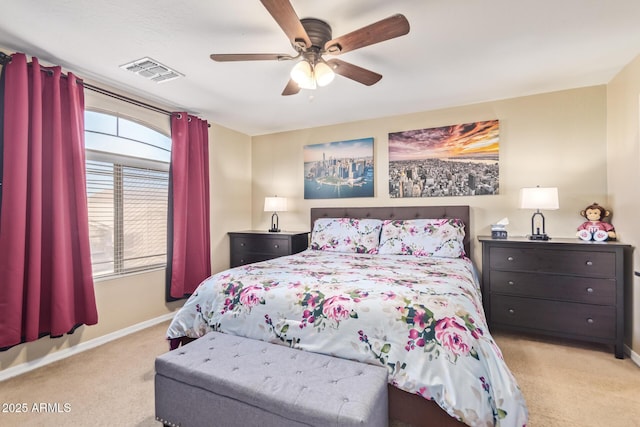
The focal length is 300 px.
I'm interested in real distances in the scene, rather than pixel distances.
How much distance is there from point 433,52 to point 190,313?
257cm

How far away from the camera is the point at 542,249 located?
103 inches

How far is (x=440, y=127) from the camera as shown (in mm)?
3441

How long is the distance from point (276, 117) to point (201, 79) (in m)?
1.18

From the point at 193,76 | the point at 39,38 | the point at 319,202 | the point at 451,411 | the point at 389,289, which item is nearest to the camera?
the point at 451,411

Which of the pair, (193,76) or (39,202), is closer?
(39,202)

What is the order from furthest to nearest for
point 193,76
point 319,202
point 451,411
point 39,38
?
point 319,202 > point 193,76 > point 39,38 > point 451,411

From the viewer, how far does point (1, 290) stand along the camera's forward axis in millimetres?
2064

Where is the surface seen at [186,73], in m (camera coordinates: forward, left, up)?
(2.57, 1.14, 1.20)

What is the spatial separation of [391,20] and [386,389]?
5.76ft

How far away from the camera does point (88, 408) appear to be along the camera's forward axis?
70.4 inches

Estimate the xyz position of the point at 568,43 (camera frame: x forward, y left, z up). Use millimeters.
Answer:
(2141, -1767, 1209)

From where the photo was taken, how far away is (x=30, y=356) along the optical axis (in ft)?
7.45

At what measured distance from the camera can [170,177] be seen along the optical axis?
3338mm

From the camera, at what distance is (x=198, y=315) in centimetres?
202

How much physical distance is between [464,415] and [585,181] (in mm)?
2798

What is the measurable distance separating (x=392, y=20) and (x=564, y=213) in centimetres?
269

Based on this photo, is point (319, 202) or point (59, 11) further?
point (319, 202)

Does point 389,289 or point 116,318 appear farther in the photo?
point 116,318

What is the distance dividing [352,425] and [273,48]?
7.64 ft

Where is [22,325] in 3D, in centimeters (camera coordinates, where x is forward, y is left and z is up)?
(218, 215, -81)

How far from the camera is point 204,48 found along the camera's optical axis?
220 centimetres

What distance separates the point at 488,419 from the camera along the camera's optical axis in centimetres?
124
